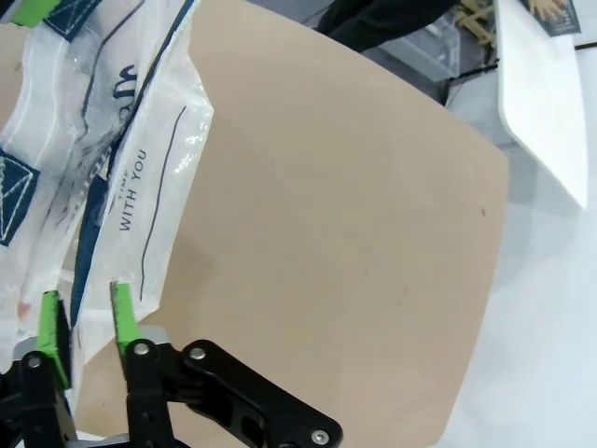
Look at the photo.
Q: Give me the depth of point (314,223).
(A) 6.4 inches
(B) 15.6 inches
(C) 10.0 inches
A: B
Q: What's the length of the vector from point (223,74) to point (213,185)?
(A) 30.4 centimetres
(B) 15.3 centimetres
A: B
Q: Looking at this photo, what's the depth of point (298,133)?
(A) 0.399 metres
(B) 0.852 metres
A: A
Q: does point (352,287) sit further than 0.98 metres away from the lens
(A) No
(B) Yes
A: A
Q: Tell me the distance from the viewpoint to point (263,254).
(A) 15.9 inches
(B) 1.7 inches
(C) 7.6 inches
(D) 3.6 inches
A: A
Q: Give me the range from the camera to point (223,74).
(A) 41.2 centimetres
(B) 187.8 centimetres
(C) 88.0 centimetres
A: A
